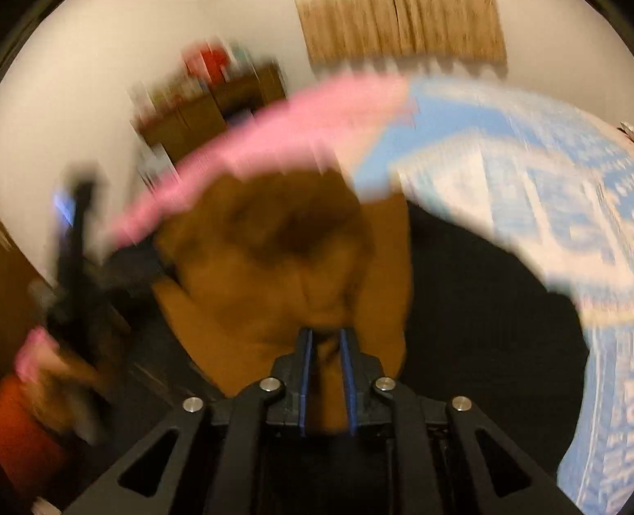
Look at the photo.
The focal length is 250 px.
### Please compare pixel 329,75 and pixel 508,406 and say which is nearer to the camera.
pixel 508,406

### Please compare pixel 321,263 and pixel 453,133 and say which is nearer to the camera.
pixel 321,263

### Please compare pixel 200,284 and pixel 187,81 and say which is nearer to the camera.
pixel 200,284

